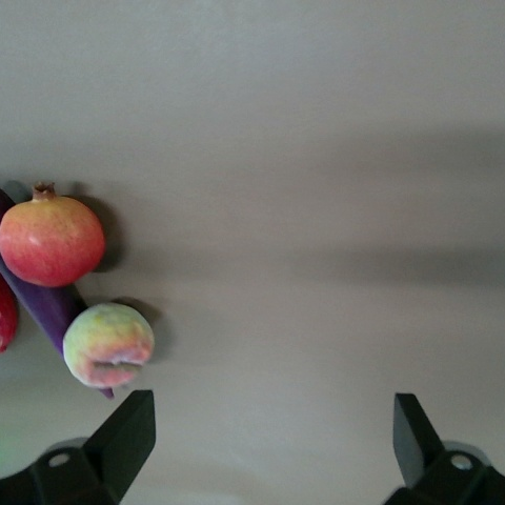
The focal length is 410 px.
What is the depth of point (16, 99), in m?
0.338
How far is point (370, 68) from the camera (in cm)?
29.3
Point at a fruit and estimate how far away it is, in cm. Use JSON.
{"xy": [51, 236], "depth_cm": 31.9}
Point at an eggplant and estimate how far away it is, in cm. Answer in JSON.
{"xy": [53, 307], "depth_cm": 39.1}
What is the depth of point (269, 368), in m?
0.421
